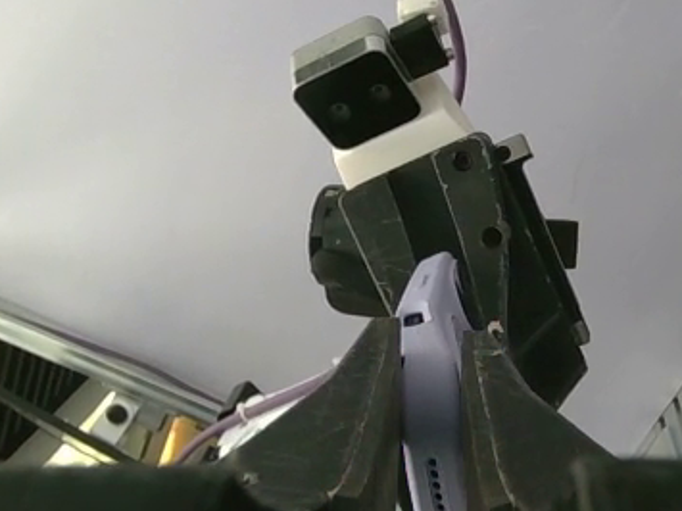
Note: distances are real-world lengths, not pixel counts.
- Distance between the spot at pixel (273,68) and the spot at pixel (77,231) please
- Somewhere around 31.1 cm.
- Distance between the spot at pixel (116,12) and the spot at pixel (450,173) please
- Somewhere around 60.3 cm.
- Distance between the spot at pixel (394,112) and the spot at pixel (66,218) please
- Somewhere around 67.3 cm.
